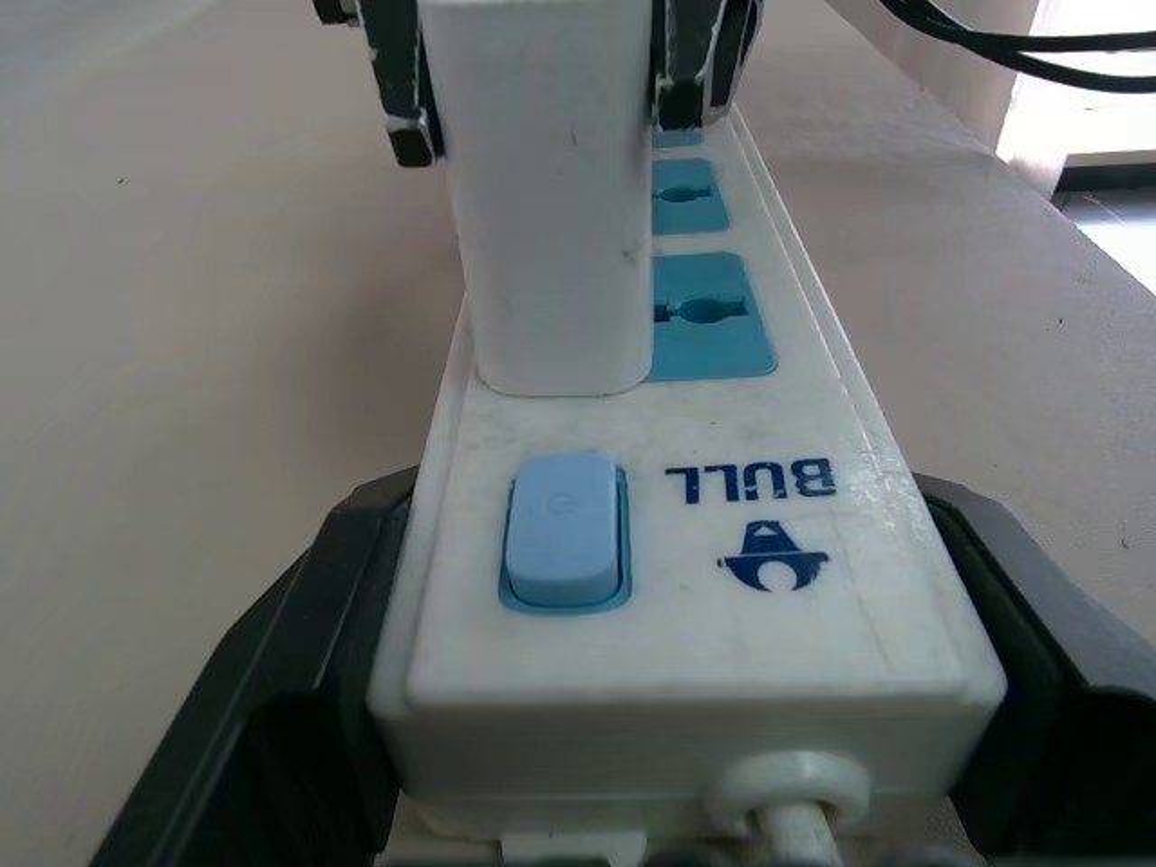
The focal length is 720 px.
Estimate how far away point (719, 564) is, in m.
0.070
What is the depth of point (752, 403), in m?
0.088
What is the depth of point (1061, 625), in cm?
6.2
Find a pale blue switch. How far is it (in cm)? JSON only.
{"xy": [562, 533], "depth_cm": 7.0}
